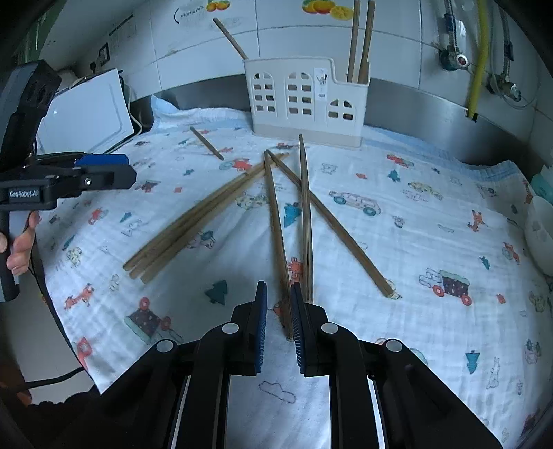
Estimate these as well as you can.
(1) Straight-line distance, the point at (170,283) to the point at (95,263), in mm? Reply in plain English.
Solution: Between the point at (170,283) and the point at (95,263), the distance is 114 mm.
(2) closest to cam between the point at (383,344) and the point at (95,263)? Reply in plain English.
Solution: Between the point at (383,344) and the point at (95,263), the lens is nearest to the point at (383,344).
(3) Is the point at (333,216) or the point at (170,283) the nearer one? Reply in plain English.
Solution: Of the point at (170,283) and the point at (333,216), the one nearer the lens is the point at (170,283).
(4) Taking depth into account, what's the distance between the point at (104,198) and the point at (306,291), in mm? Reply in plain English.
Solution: The straight-line distance between the point at (104,198) and the point at (306,291) is 338 mm.
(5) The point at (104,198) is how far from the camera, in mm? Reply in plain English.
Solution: By my estimate, the point at (104,198) is 261 mm from the camera.
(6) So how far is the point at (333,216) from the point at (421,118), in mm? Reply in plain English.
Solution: Straight-line distance, the point at (333,216) to the point at (421,118): 320 mm.
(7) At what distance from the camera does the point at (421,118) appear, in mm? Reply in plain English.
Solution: In camera coordinates, the point at (421,118) has a depth of 288 mm.
